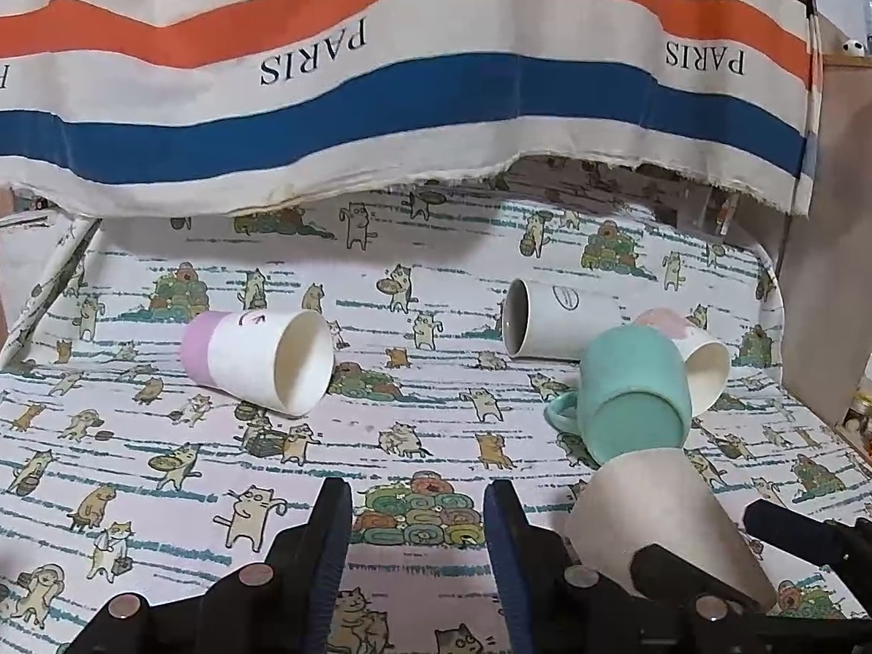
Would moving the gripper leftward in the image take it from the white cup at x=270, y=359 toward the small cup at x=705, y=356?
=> no
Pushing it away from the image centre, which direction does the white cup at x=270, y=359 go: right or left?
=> left
